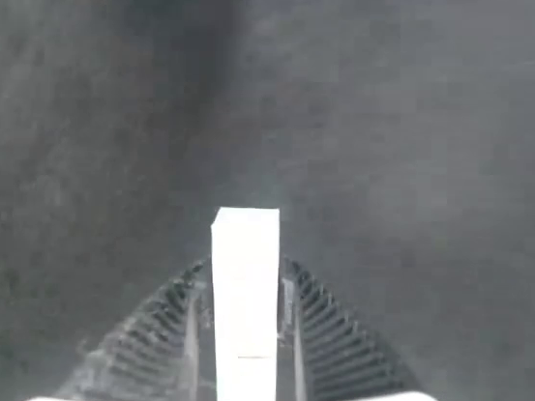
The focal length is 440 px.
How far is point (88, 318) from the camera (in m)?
0.174
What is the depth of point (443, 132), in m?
0.166
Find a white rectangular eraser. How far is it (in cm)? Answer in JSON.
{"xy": [245, 308], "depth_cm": 12.2}
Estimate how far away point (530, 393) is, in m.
0.186
